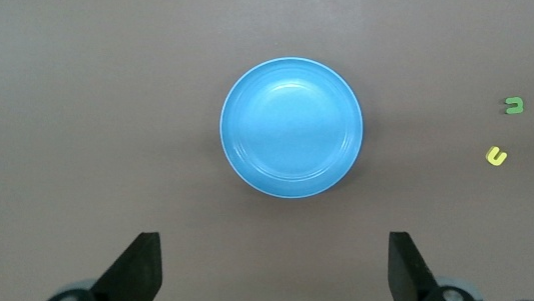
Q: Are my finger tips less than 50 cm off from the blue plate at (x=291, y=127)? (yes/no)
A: yes
